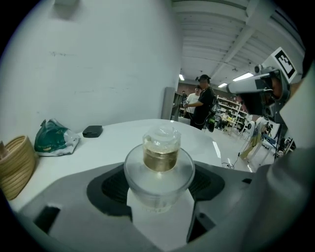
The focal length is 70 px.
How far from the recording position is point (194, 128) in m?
0.442

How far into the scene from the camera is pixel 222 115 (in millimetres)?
3190

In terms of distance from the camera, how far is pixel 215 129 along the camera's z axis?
10.234 feet

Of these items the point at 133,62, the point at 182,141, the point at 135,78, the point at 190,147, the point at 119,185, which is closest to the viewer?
the point at 119,185

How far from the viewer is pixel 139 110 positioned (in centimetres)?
62.2

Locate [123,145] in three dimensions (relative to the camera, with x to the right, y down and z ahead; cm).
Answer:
(-11.4, 6.6, 22.9)

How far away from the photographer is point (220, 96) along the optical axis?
338.3 cm

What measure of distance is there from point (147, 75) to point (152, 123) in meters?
0.441

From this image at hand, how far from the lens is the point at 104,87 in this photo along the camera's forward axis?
296mm

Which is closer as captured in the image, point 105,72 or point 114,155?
point 114,155

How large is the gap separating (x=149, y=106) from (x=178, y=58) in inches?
50.01

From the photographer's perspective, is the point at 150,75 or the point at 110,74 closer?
the point at 110,74

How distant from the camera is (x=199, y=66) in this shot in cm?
247.0

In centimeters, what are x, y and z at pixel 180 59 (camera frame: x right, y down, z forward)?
(49.8, -143.4, 124.8)

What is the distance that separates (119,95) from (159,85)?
57.4cm

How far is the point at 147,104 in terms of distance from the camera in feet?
2.330

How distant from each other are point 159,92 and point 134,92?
0.437 meters

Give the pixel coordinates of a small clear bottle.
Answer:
(160, 169)
